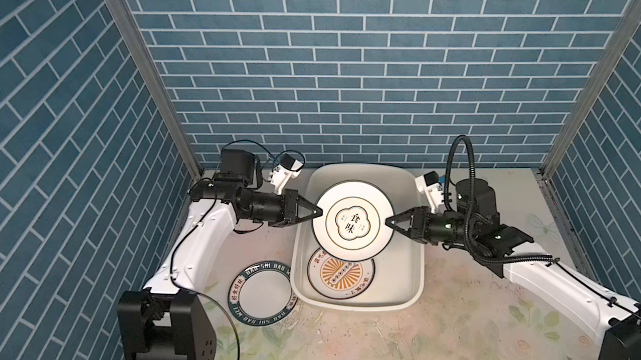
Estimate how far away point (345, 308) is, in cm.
84.2
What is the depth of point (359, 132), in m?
1.156
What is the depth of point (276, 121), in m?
1.122
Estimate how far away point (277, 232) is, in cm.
107.8
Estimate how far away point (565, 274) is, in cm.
53.2
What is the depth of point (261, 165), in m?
0.744
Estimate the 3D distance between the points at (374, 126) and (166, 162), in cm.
62.9
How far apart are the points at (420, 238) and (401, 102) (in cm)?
50.7
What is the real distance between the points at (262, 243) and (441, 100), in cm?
65.9
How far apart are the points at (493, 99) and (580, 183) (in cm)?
37.0
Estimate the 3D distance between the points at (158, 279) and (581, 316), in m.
0.562
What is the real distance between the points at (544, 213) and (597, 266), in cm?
20.4
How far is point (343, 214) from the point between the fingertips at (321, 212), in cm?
4.9
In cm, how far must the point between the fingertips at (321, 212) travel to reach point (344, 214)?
5.0
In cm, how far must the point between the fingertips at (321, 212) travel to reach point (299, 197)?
6.6
